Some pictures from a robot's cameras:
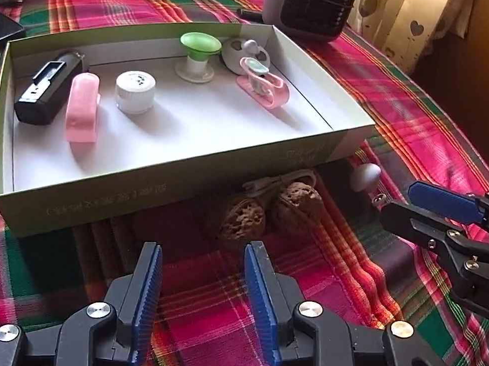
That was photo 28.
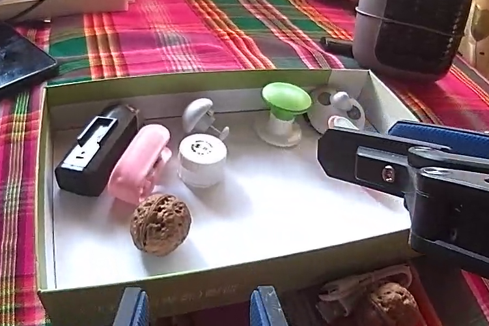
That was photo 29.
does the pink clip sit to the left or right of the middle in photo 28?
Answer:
left
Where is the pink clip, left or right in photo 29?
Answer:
left
